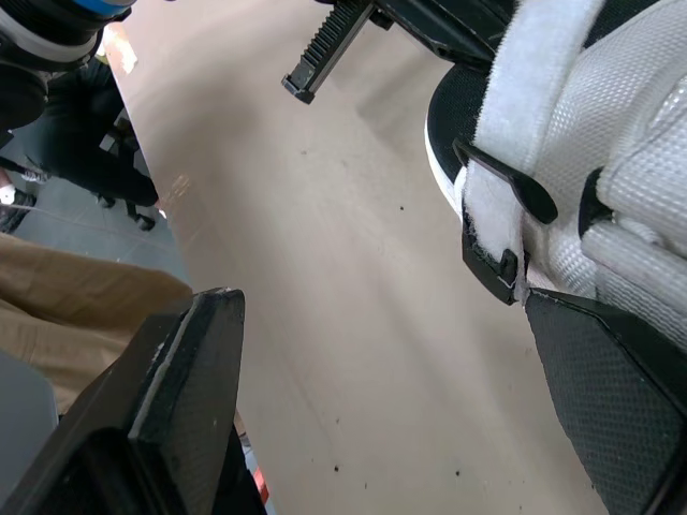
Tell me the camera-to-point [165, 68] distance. 310 mm
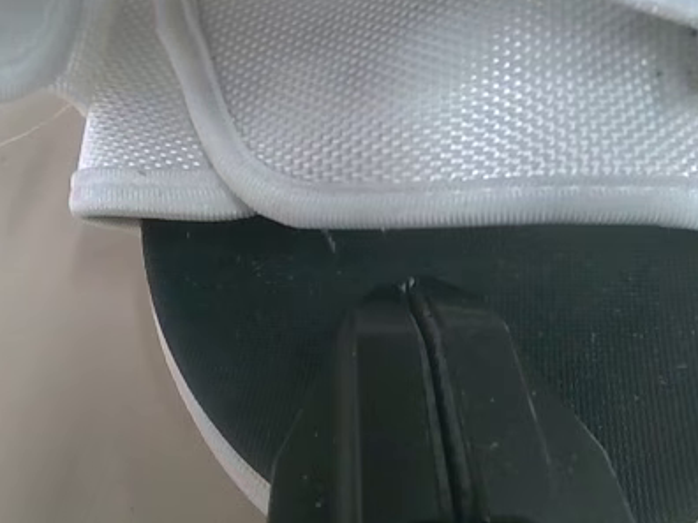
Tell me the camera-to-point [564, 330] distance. 97 mm
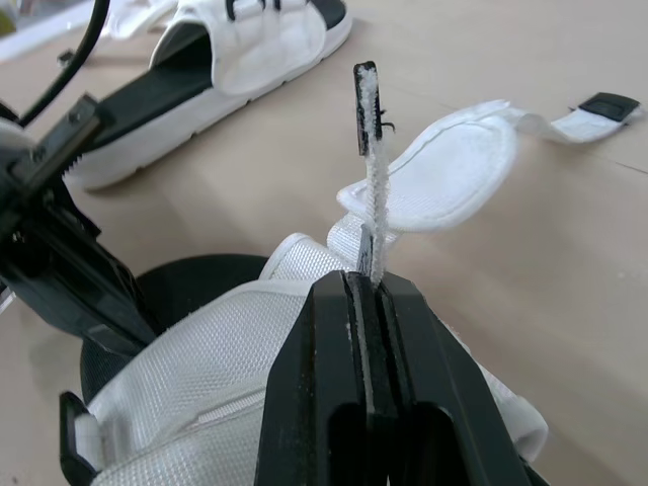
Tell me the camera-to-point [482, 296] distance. 165 mm
